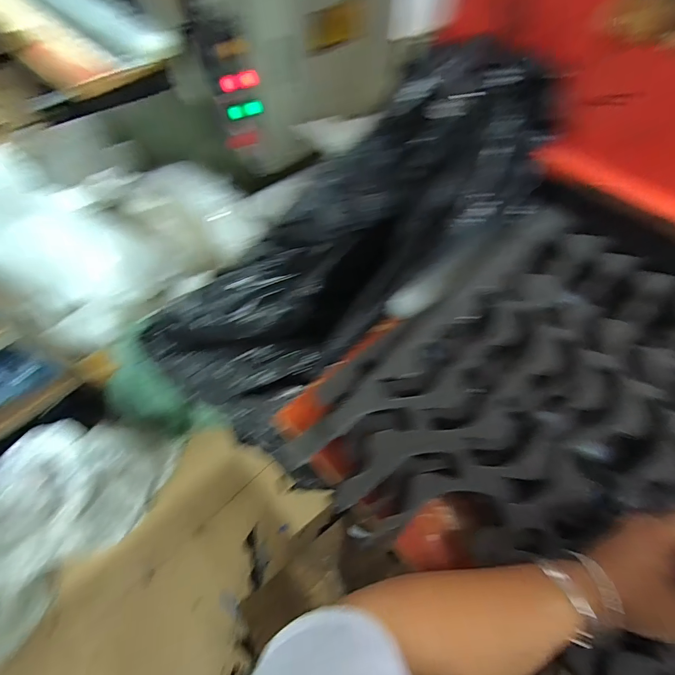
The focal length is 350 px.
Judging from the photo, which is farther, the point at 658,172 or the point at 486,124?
the point at 658,172

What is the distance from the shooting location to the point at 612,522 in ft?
1.193

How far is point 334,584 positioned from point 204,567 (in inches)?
19.10

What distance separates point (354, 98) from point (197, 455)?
4.351ft

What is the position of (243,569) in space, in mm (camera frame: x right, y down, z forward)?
(-326, 807, 1232)

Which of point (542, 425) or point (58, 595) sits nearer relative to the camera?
point (542, 425)

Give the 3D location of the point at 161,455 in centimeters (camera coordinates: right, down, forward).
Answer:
(-65.9, 44.2, 132.3)

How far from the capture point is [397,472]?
40.6 centimetres

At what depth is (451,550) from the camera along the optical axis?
1.243ft

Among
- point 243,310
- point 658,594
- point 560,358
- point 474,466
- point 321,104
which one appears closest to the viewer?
point 658,594

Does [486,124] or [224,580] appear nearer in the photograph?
[486,124]

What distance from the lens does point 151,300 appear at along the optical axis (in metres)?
1.181

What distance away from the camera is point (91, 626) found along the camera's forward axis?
44.40 inches

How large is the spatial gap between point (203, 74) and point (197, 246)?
47.8 centimetres

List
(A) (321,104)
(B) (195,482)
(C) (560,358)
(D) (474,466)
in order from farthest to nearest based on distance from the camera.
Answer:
(B) (195,482) > (A) (321,104) > (C) (560,358) > (D) (474,466)

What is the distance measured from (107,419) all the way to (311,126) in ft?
3.725

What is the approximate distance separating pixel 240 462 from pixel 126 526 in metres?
0.427

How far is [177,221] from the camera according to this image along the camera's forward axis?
1.155 metres

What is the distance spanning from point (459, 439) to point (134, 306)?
3.570 ft

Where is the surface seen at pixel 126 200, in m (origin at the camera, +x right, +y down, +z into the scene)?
(-0.676, -0.439, 1.130)

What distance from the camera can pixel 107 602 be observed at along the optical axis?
1167mm

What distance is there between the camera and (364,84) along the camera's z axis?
0.937 meters

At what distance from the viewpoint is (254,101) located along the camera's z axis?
2.638 feet
